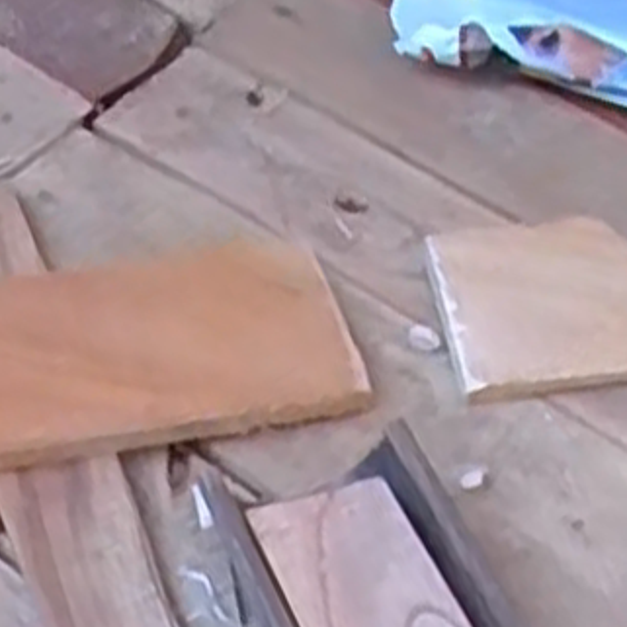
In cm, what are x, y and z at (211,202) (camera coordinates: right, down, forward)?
(-5.3, -5.8, 69.4)

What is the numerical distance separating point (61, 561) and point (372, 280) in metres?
0.220

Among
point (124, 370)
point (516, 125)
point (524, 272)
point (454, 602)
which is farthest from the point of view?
point (516, 125)

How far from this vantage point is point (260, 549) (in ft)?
1.685

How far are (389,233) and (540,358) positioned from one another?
0.113 metres

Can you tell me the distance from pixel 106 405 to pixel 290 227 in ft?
0.539

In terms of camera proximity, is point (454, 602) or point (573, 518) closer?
point (454, 602)

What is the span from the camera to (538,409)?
619mm

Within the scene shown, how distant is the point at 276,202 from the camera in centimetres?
70.2

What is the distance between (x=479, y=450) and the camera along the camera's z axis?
1.987 ft

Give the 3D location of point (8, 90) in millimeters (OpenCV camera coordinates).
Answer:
(-167, -122, 736)

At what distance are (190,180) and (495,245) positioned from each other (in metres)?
0.169

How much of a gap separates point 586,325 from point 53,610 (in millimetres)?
281

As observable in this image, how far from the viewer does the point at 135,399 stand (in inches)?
22.44

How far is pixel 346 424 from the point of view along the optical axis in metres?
0.603

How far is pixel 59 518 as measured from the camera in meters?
0.548

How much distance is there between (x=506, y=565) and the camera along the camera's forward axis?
1.856 feet

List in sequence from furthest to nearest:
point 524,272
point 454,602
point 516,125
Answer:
point 516,125
point 524,272
point 454,602

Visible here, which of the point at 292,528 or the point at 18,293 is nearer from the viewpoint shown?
the point at 292,528

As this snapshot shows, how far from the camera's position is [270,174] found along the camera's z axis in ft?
2.354

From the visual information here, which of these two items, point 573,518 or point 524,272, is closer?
point 573,518

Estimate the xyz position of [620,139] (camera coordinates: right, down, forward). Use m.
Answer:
(0.167, -0.094, 0.729)

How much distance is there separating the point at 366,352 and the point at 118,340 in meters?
0.121
